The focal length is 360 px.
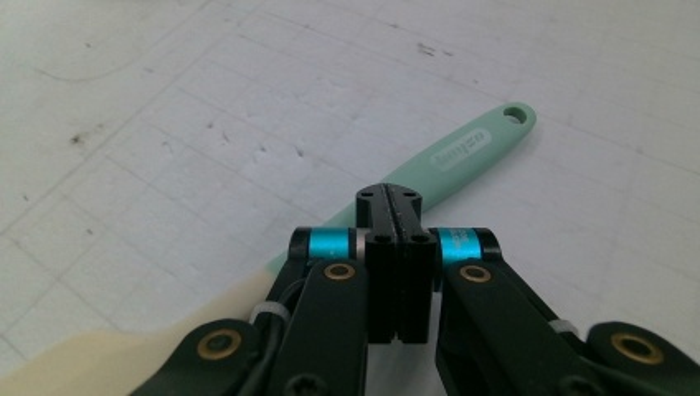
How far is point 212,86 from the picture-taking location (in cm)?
15.0

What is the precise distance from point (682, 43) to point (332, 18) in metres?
0.150

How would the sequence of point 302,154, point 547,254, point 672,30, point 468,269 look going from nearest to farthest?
point 468,269 < point 547,254 < point 302,154 < point 672,30

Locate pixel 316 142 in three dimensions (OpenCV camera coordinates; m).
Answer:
(-0.012, -0.020, 0.133)

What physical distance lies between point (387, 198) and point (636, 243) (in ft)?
0.267

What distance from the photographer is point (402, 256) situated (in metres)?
0.078

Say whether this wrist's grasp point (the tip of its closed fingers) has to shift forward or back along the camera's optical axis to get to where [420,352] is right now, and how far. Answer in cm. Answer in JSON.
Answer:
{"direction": "back", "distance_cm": 2.9}

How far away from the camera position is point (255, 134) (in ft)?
0.448

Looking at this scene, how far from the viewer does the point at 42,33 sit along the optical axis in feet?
0.563

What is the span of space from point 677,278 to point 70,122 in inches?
8.63

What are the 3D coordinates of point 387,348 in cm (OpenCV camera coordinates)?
(0.9, 3.6, 8.4)

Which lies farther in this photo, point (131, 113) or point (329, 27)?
point (329, 27)

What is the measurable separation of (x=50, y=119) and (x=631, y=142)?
8.83 inches

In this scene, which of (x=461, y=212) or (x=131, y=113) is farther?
(x=131, y=113)

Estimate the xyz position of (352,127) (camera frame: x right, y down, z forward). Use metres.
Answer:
(0.001, -0.026, 0.136)

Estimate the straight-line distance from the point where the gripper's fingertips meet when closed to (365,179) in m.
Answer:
0.018

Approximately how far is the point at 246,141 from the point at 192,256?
0.047 m

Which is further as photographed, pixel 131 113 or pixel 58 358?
pixel 131 113

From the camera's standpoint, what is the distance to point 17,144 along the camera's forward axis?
5.48 inches

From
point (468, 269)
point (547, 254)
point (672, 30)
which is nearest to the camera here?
point (468, 269)

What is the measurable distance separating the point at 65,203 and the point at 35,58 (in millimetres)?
88

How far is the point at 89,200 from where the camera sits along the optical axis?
12.5cm

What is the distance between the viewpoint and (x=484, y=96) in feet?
0.461

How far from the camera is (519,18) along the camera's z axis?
0.162 metres

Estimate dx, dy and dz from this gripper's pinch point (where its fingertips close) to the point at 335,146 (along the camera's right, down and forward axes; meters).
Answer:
(-0.015, -0.025, 0.019)

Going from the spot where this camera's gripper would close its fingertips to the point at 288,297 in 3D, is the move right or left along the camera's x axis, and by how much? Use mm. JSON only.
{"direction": "left", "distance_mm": 23}

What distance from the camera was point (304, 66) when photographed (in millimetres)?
153
